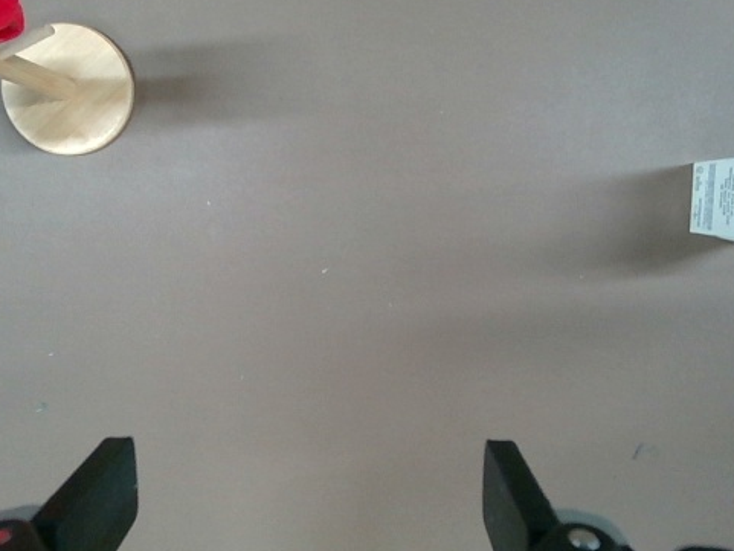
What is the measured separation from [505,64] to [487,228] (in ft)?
0.529

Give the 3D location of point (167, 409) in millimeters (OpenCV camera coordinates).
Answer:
(-208, 139, 611)

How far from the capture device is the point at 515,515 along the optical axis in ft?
0.407

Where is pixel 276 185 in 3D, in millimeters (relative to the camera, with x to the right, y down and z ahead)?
(-90, -90, 583)

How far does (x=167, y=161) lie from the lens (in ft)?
1.887

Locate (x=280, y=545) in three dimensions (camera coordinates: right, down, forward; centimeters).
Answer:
(-9.4, 28.8, 63.8)

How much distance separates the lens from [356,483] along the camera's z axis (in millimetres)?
631

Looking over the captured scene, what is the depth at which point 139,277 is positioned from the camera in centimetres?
59.0

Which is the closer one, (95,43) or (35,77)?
(35,77)

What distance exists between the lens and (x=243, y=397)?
61.2cm

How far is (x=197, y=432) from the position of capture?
2.021 feet

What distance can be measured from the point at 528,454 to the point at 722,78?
42.8 centimetres

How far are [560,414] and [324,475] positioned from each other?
0.256 meters

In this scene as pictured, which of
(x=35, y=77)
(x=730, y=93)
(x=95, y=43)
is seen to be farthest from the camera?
(x=730, y=93)

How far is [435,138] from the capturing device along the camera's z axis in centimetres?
58.4

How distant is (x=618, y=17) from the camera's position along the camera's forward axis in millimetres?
575

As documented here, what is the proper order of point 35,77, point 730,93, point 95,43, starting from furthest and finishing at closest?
point 730,93
point 95,43
point 35,77

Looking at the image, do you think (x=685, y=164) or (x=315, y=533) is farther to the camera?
(x=315, y=533)

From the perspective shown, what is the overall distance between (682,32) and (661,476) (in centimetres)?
45.8

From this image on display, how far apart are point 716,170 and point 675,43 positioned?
0.133m

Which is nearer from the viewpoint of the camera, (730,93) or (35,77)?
(35,77)

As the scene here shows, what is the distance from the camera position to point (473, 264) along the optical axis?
1.980 ft

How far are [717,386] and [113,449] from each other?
657 millimetres
